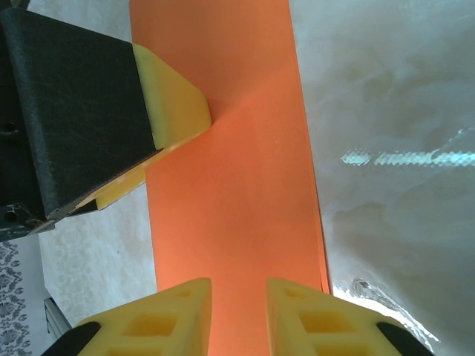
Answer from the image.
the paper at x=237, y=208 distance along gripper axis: 5.3 cm
